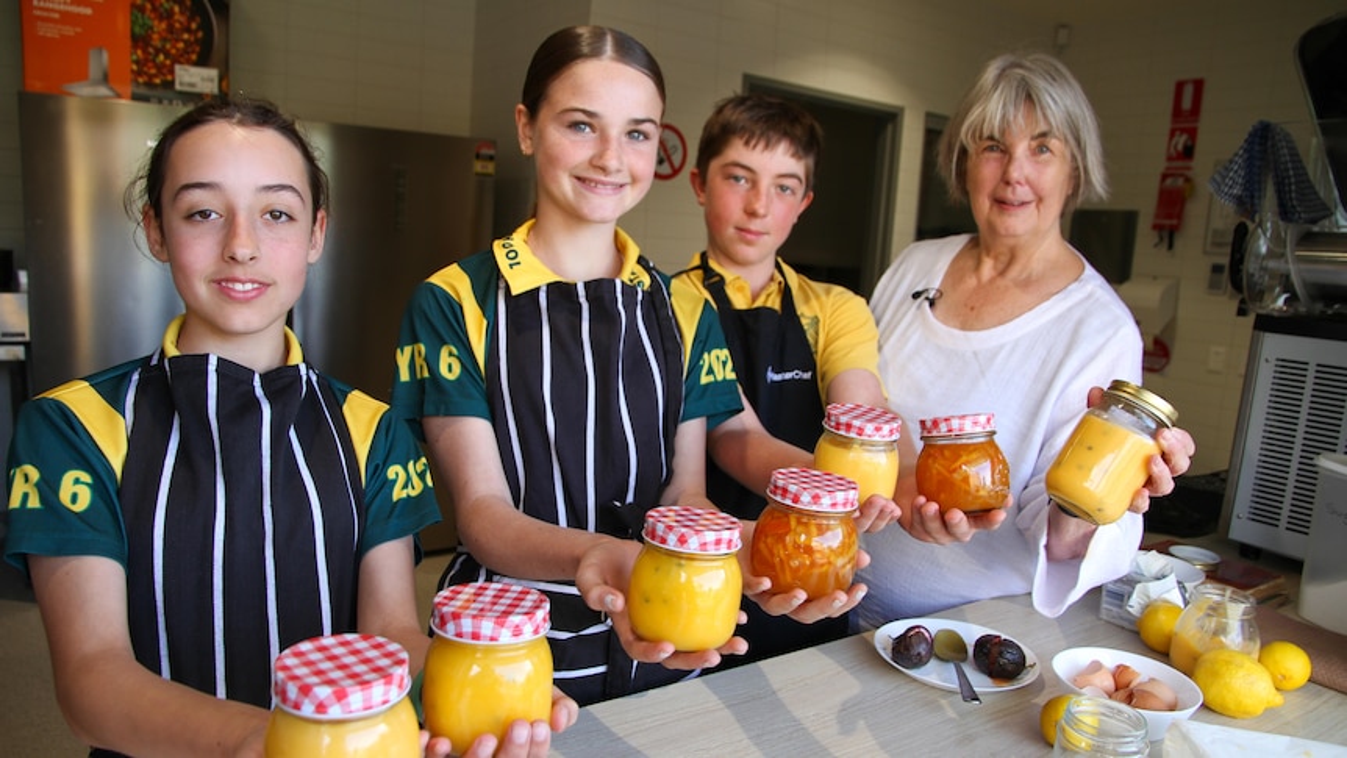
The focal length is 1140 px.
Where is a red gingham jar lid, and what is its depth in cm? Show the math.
Position in the image: (341, 677)
Endpoints: (272, 683), (408, 671)
Span in pixels = √((408 - 272)² + (683 - 671)²) = 137 px
Actual span ≈ 7.3 cm
Distance = focal length · actual span / span in pixels = 1140 · 7.3 / 137 = 60.7 cm
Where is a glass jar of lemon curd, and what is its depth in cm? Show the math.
Position in the image: (486, 661)
Endpoints: (461, 747), (507, 585)
Span in pixels = √((507 - 461)² + (747 - 585)²) = 168 px
Actual span ≈ 10.0 cm
Distance = focal length · actual span / span in pixels = 1140 · 10.0 / 168 = 67.9 cm
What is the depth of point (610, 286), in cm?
100.9
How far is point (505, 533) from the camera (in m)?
0.892
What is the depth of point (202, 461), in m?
0.823
